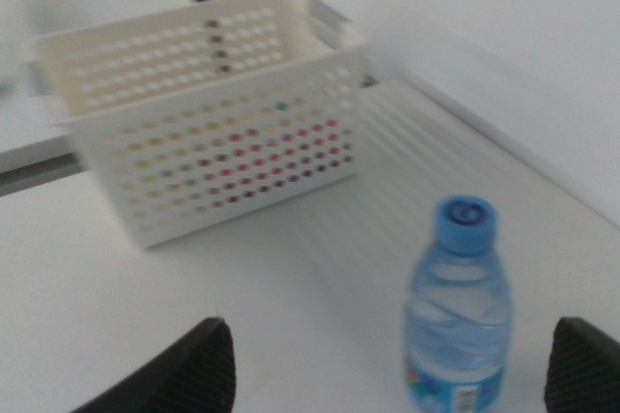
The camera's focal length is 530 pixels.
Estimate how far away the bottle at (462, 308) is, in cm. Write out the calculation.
Physical size ≈ 6.3 cm
Edges: (405, 308), (512, 308)
Size in pixels = 512 − 405 = 107 px
Distance = focal length × physical size ÷ size in pixels = 530 × 6.3 ÷ 107 = 31.2 cm
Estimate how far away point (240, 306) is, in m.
0.450
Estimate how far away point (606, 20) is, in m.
0.468
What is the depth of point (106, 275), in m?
0.480
